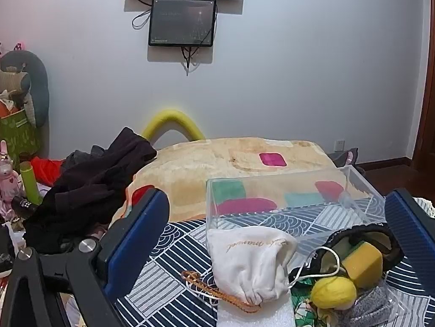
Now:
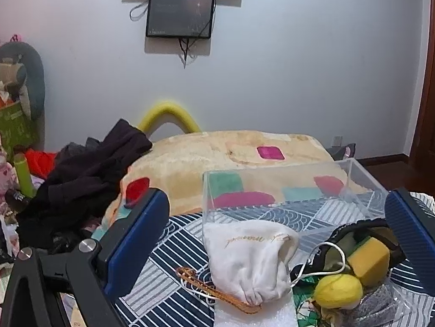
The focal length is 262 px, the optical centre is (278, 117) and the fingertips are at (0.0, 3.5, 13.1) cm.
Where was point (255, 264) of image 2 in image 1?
[254, 267]
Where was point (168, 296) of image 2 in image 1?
[173, 298]
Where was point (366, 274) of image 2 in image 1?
[360, 276]
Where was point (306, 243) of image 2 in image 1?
[305, 247]
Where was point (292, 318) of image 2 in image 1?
[290, 317]
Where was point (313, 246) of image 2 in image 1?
[310, 250]
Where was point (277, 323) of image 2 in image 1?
[276, 322]
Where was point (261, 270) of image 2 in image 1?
[260, 272]
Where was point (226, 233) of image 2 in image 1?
[228, 238]
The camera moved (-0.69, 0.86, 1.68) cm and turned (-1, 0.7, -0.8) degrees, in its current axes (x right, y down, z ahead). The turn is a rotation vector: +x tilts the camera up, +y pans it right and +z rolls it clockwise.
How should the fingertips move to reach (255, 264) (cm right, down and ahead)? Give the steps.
In image 1: (254, 267)
Lens distortion: too large to triangulate
Depth by eye ≈ 20.7 cm
Right of the camera ≈ -2.1 cm
Down from the camera ≈ 13.2 cm
Offset = (right, down, depth) - fingertips = (-2.1, 13.2, 20.7) - (0.0, 3.5, 13.1) = (-2.1, 9.7, 7.6) cm
Between the fingers? no
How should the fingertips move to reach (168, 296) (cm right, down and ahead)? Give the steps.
In image 1: (173, 298)
Lens distortion: too large to triangulate
Depth by eye ≈ 23.7 cm
Right of the camera ≈ -13.2 cm
Down from the camera ≈ 21.4 cm
Offset = (right, down, depth) - fingertips = (-13.2, 21.4, 23.7) - (0.0, 3.5, 13.1) = (-13.2, 17.9, 10.6) cm
Between the fingers? no
